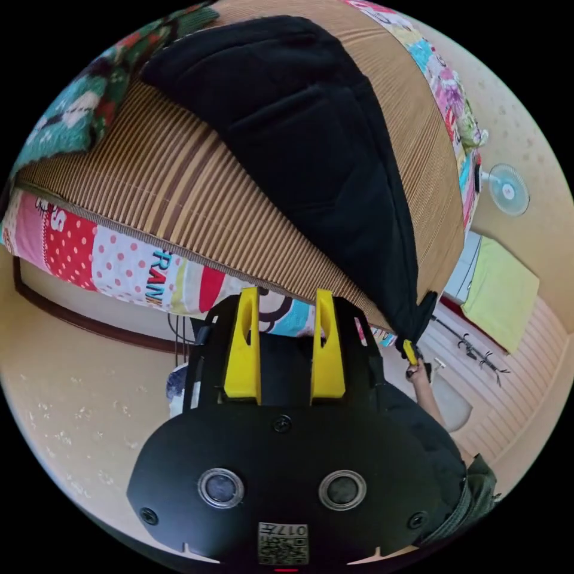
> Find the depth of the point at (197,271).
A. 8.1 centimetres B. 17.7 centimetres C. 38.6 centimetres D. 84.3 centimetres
B
